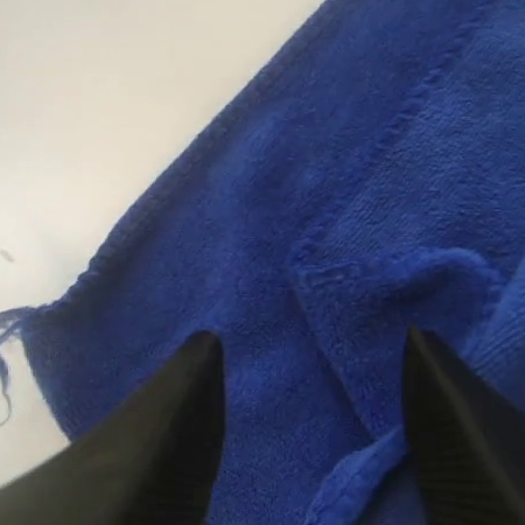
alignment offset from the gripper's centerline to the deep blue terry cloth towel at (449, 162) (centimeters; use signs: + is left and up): (-3.8, 3.1)
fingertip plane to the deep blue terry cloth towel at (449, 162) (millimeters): 52
